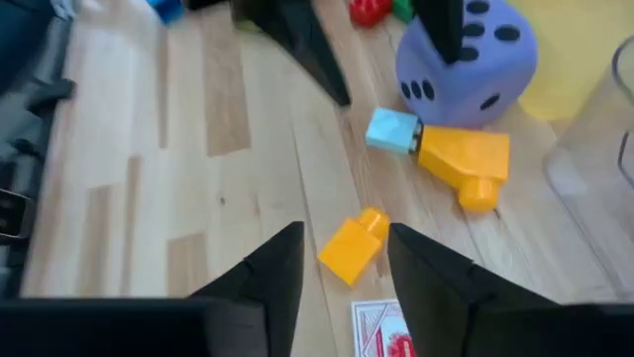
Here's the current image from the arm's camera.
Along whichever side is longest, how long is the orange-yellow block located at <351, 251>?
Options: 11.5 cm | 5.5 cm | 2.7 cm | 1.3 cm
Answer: 5.5 cm
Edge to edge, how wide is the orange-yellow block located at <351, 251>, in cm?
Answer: 3.2 cm
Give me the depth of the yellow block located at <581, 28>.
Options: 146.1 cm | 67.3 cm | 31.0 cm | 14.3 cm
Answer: 31.0 cm
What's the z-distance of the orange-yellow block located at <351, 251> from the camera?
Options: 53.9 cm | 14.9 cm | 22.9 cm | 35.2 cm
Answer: 22.9 cm
